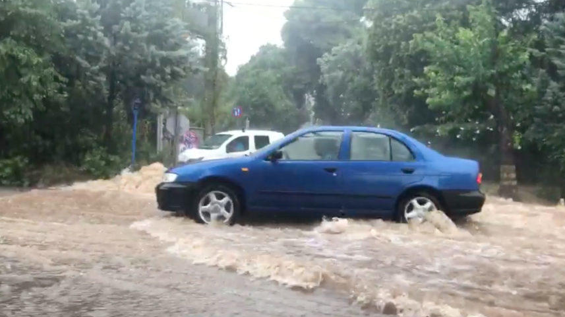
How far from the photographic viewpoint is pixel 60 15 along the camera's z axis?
19.7m

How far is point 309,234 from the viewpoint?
9.73 meters

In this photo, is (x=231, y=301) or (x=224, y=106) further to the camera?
(x=224, y=106)

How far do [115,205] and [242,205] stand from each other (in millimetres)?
3481

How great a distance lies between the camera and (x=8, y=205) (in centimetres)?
1259

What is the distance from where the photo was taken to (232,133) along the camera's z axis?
2036 centimetres

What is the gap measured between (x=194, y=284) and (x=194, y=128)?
86.7 feet

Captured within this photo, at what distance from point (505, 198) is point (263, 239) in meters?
11.4

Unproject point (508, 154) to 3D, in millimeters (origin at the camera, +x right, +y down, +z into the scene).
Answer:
(6438, -103, 21943)

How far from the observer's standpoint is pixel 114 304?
19.4ft

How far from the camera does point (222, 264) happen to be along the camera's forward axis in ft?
24.8

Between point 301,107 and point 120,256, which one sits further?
point 301,107

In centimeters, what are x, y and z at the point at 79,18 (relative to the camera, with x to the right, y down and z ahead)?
(-513, -354, 1961)

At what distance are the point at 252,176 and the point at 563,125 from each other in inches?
497

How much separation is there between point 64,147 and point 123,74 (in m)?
2.60

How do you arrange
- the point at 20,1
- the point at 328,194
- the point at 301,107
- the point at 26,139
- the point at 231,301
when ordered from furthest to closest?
the point at 301,107
the point at 26,139
the point at 20,1
the point at 328,194
the point at 231,301

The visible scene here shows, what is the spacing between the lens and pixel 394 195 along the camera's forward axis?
33.6ft

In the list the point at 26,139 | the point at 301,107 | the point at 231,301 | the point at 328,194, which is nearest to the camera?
the point at 231,301

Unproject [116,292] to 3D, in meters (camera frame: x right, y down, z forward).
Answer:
(-1.34, 1.08, 6.30)

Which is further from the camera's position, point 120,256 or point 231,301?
point 120,256

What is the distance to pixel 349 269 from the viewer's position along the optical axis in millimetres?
7438

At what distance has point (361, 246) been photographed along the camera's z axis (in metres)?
8.72

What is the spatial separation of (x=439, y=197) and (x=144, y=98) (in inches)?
518
